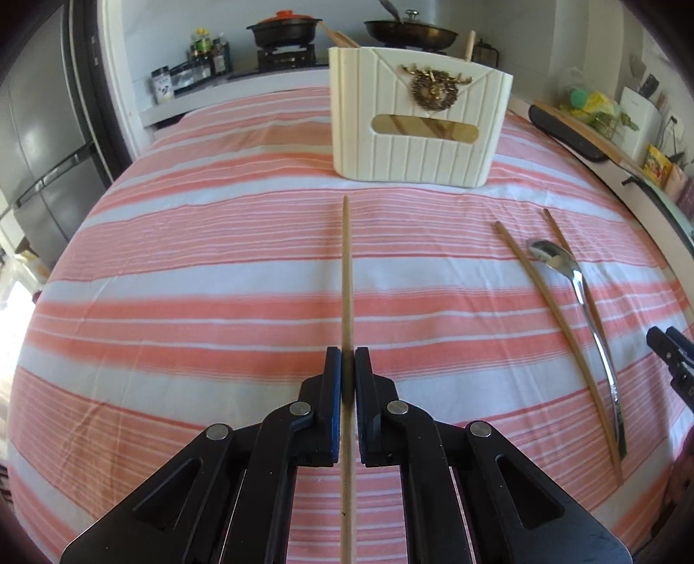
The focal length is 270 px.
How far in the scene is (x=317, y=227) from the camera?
0.19 meters

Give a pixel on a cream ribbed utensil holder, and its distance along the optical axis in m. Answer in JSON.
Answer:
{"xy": [417, 135], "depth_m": 0.193}

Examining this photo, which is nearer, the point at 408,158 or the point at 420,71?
the point at 420,71

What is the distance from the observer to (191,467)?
5.0 cm

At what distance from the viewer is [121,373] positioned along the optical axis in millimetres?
116

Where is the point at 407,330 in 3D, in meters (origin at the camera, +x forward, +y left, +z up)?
(0.139, -0.033, -0.023)

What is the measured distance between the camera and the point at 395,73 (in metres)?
0.15

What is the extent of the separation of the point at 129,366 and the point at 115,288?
0.08 m

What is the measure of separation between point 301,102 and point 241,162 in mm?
272

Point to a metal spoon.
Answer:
(577, 278)

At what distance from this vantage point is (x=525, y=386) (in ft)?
0.38

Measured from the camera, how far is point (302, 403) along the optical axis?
0.08 m

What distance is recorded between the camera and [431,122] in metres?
0.18

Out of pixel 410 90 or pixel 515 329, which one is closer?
pixel 515 329

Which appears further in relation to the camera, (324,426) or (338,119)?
(338,119)

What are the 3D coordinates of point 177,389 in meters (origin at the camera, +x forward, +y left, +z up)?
(0.115, 0.089, -0.055)

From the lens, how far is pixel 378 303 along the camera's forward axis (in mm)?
150

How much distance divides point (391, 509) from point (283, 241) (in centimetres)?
17.1

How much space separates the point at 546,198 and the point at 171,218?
39.1cm
